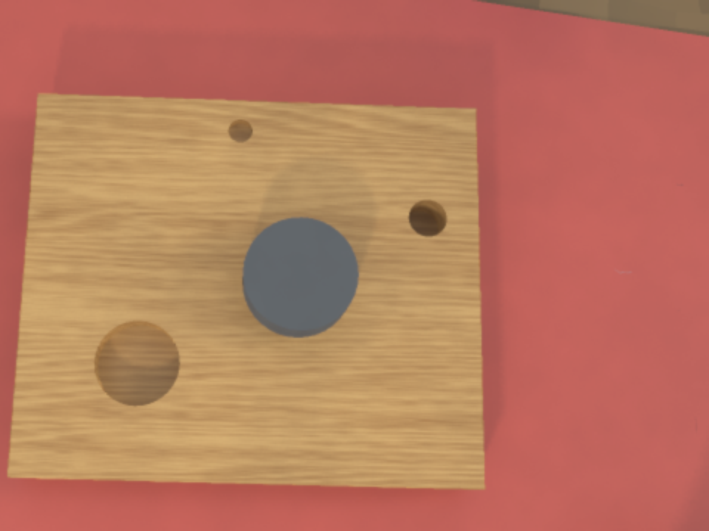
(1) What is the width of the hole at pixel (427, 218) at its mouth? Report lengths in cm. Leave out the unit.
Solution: 1.6
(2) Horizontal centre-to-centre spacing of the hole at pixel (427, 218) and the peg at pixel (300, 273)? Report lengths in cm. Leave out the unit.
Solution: 6.1
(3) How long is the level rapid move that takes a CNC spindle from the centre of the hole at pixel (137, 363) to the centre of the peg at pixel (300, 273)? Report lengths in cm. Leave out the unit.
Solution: 7.3
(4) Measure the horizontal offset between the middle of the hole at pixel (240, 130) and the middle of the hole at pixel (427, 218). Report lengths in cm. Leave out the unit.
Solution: 8.7
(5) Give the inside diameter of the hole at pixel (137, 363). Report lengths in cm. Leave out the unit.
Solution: 3.4
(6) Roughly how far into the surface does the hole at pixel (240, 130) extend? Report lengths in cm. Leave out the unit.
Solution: 0.5
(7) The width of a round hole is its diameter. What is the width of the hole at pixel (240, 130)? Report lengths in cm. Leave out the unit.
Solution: 1.0
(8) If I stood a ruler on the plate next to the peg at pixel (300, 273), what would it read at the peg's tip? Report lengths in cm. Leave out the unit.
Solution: 1.9
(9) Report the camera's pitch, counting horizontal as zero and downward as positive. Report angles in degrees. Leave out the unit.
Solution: 76
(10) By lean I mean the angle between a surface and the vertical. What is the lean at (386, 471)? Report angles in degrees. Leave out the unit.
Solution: 90
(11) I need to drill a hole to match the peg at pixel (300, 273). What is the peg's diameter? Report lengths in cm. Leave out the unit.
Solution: 4.5
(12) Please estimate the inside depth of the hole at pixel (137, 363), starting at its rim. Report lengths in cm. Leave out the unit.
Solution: 1.2
